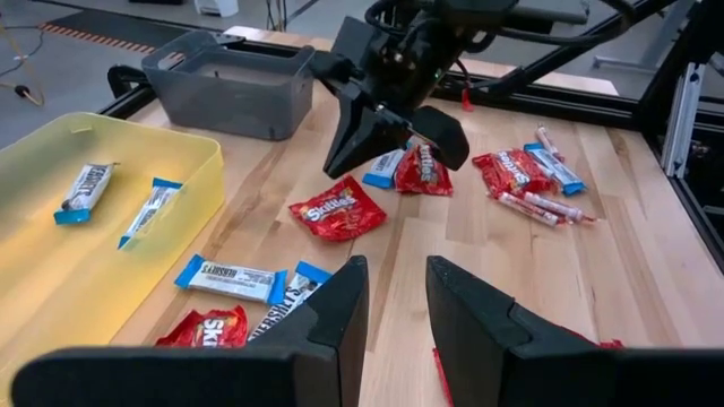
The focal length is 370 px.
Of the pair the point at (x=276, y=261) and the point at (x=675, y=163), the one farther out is the point at (x=675, y=163).
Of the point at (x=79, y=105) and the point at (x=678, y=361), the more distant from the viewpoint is the point at (x=79, y=105).
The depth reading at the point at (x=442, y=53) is 31.5 cm.
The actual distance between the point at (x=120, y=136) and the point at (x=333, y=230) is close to 25.3 cm.
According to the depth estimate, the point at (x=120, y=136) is 39.0 cm from the camera.
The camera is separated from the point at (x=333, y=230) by 36.5 cm.
